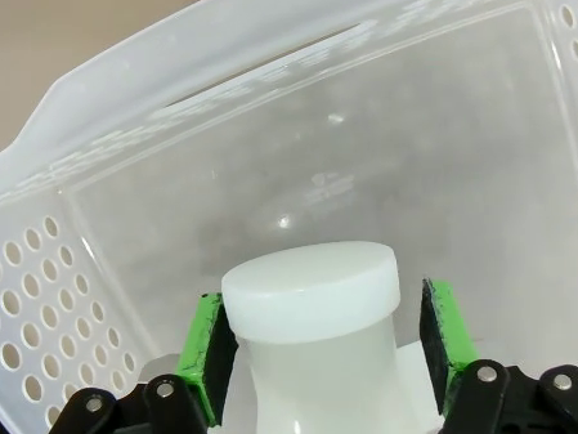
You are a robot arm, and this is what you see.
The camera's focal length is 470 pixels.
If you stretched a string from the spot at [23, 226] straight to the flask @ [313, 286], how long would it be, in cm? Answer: In the real scene, the spot at [23, 226] and the flask @ [313, 286] are separated by 10.1 cm, point to point.
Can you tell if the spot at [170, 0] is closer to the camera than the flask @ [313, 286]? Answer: No
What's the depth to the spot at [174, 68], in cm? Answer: Seen from the camera, the spot at [174, 68] lies at a depth of 8.0 cm.
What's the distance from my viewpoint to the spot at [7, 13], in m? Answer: The spot at [7, 13] has a depth from the camera of 0.144 m.
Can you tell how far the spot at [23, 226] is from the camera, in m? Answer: Looking through the camera, the spot at [23, 226] is about 0.141 m away.
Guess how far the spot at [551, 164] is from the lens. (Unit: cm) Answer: Measured from the camera, the spot at [551, 164] is 15.3 cm away.
